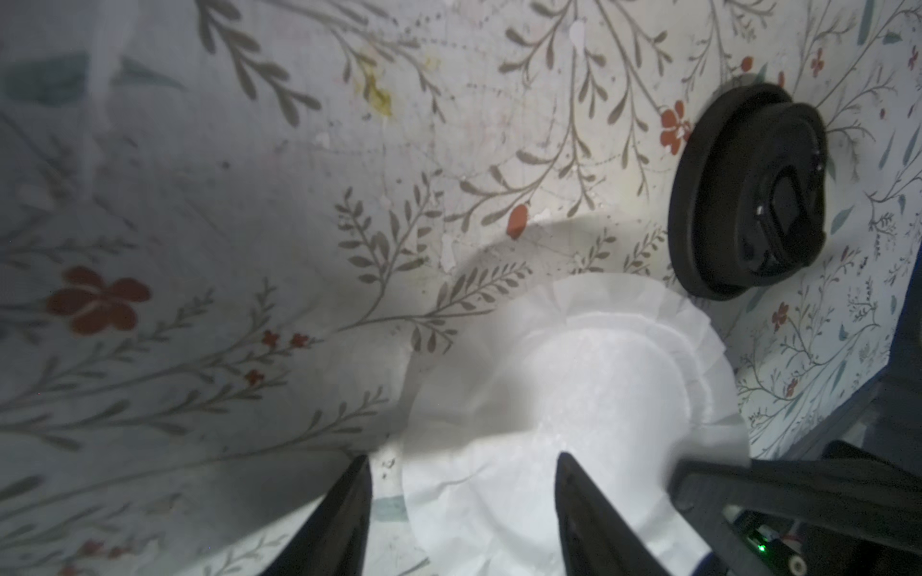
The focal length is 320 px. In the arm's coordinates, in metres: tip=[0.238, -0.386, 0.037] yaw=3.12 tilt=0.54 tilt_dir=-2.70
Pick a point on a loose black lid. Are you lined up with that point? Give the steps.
Loose black lid: pixel (749, 195)
Where the gripper would land: (448, 454)
Gap right in the image ≈ 0.121 m
Gap up in the image ≈ 0.075 m
Image right, in the arm's axes = (cos(yaw), sin(yaw)) = (cos(3.12), sin(3.12)) = (-1.000, 0.022)
Image up, in the arm's axes = (-sin(yaw), cos(yaw)) = (-0.022, -1.000)
Move = gap right × image right + gap up × image up = 0.121 × (-1.000, 0.022) + 0.075 × (-0.022, -1.000) = (-0.123, -0.072) m
Target = tip + move = (0.238, -0.386) + (-0.123, -0.072) = (0.115, -0.458) m
Distance to move = √((-0.123)² + (-0.072)²) = 0.143 m
Lined up (within 0.02 m)? 0.143 ≥ 0.02, so no
